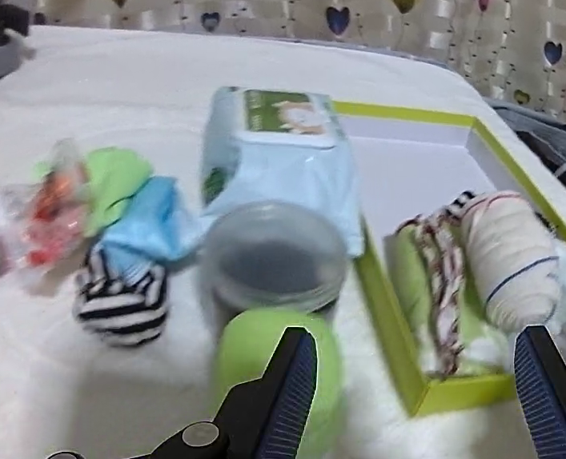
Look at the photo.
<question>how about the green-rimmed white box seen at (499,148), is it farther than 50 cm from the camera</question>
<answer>Nope</answer>
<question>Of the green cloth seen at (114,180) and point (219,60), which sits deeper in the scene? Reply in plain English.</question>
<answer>Point (219,60), by depth.</answer>
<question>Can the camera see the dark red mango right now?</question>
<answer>Nope</answer>
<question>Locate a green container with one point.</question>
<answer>(251,345)</answer>
